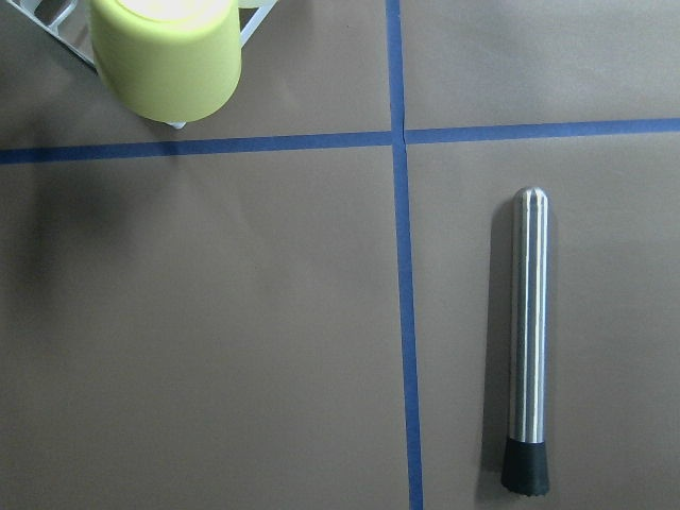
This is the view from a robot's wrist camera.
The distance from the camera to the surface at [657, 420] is 359 mm.
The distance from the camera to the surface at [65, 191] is 344 mm.
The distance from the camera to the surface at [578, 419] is 358 mm.
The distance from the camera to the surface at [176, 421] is 352 mm.
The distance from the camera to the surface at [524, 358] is 338 mm.
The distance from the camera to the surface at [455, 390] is 355 mm.
